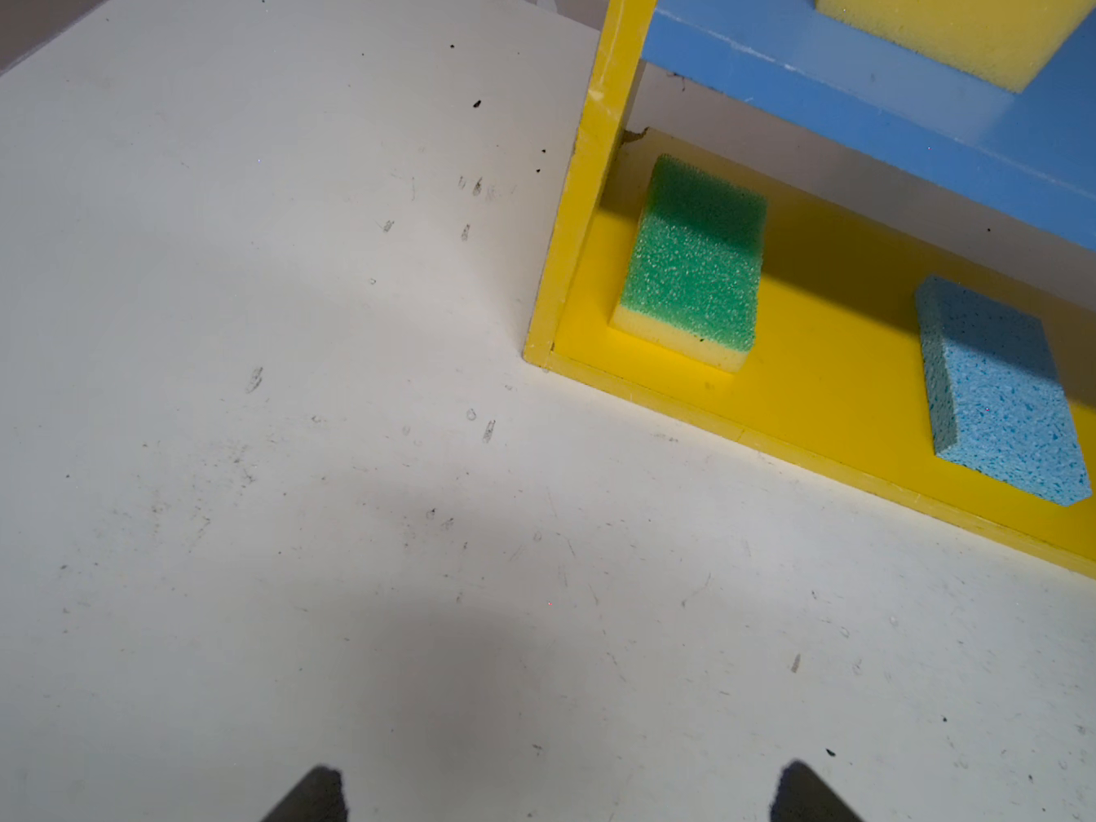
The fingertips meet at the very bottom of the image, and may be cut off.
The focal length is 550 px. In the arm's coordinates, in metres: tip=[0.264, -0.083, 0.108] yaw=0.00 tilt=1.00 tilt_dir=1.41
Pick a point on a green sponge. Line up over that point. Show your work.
Green sponge: pixel (696, 269)
Spot straight below the gripper: (481, 797)
Gap right in the picture ≈ 0.088 m
Gap up in the picture ≈ 0.215 m
Picture right, in the arm's axes = (cos(yaw), sin(yaw)) = (cos(0.00), sin(0.00)) = (1.000, 0.000)
Picture up, in the arm's axes = (-sin(yaw), cos(yaw)) = (0.000, 1.000)
Move = gap right × picture right + gap up × picture up = 0.088 × (1.000, 0.000) + 0.215 × (0.000, 1.000) = (0.088, 0.215) m
New position = tip + move = (0.264, -0.083) + (0.088, 0.215) = (0.352, 0.132) m
Distance to move = √(0.088² + 0.215²) = 0.232 m
Lined up before the move (within 0.02 m)? 0.232 ≥ 0.02, so no
